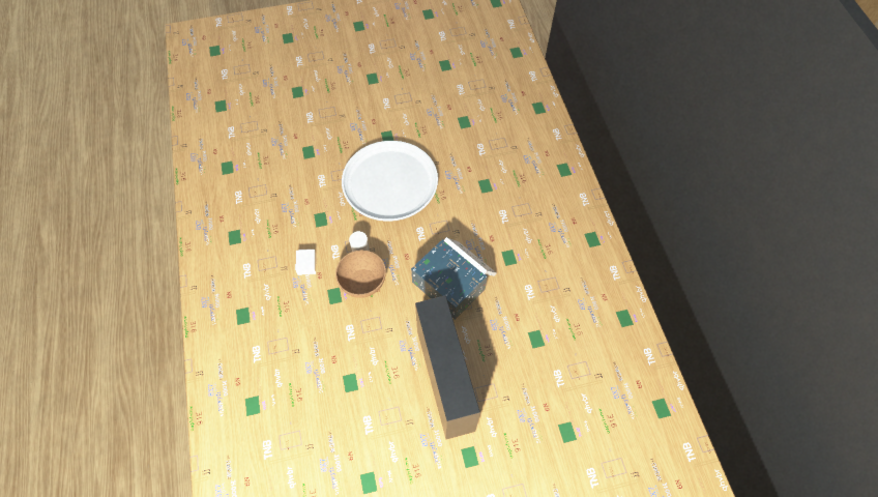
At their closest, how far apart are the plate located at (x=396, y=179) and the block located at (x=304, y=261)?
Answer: Approximately 117 mm
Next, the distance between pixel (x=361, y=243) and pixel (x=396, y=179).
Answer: Approximately 181 mm
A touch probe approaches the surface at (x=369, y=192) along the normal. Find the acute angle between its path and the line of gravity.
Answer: Approximately 0°
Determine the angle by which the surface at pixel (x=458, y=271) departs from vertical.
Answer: Approximately 90°
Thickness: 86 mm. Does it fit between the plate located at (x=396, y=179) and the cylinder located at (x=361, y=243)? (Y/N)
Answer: N
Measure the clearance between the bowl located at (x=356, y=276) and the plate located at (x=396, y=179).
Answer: Approximately 89 mm
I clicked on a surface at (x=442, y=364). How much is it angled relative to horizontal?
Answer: Approximately 0°
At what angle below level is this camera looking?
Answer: Approximately 62°
